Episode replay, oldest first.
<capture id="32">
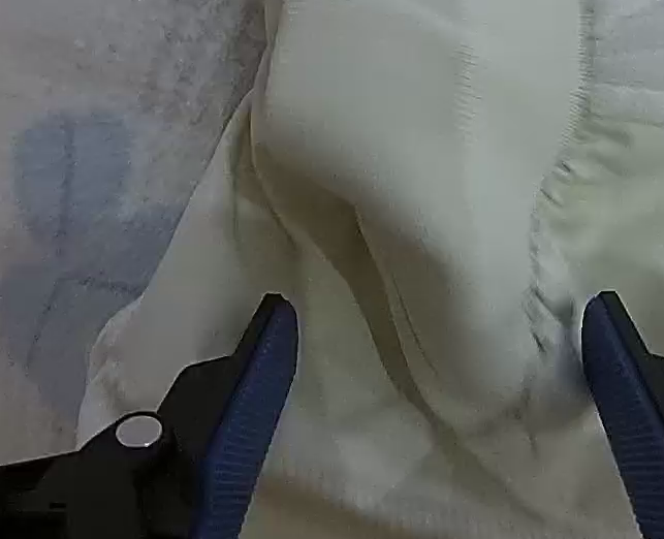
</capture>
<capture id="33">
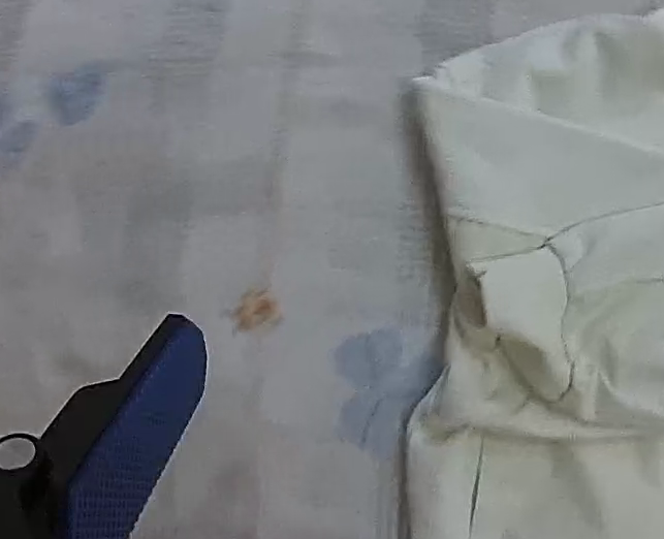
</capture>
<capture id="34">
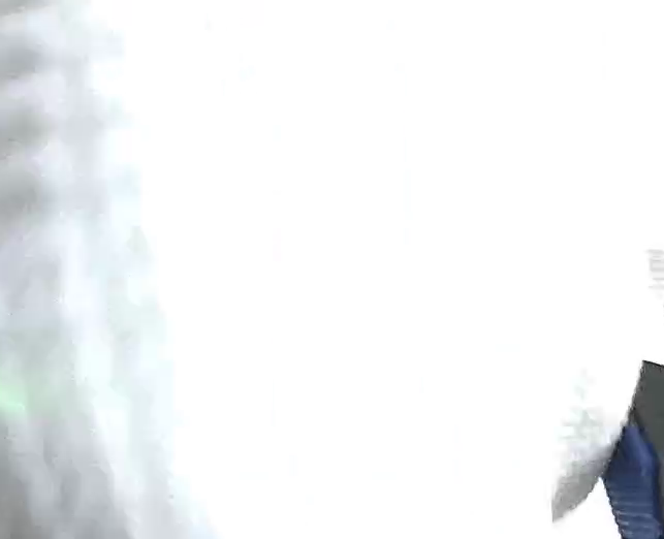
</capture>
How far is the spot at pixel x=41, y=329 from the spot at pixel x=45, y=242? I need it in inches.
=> The distance of the spot at pixel x=41, y=329 from the spot at pixel x=45, y=242 is about 0.3 inches.
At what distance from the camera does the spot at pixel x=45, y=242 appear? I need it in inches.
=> From the viewpoint of this photo, the spot at pixel x=45, y=242 is 1.9 inches away.
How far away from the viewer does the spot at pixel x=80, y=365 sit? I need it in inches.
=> Looking through the camera, the spot at pixel x=80, y=365 is about 2.0 inches away.
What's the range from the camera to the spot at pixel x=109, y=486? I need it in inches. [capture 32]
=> Looking through the camera, the spot at pixel x=109, y=486 is about 3.0 inches away.
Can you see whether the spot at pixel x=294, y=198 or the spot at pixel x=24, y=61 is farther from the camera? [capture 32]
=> When the spot at pixel x=294, y=198 and the spot at pixel x=24, y=61 are compared by camera distance, the farther is the spot at pixel x=24, y=61.
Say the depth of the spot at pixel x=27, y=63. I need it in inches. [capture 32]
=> The spot at pixel x=27, y=63 is at a depth of 7.0 inches.
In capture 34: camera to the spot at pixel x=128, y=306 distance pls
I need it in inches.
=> Measured from the camera, the spot at pixel x=128, y=306 is 2.1 inches away.
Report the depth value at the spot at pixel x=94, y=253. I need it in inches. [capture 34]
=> In camera coordinates, the spot at pixel x=94, y=253 has a depth of 2.0 inches.
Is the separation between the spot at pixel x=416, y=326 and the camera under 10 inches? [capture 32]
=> yes
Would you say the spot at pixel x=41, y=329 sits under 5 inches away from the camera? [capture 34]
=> yes
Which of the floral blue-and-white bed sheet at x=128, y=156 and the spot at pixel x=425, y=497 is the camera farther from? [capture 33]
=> Ranking the floral blue-and-white bed sheet at x=128, y=156 and the spot at pixel x=425, y=497 by depth, the farther comes out as the floral blue-and-white bed sheet at x=128, y=156.
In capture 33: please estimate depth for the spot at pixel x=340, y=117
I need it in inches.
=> Measured from the camera, the spot at pixel x=340, y=117 is 18.1 inches away.
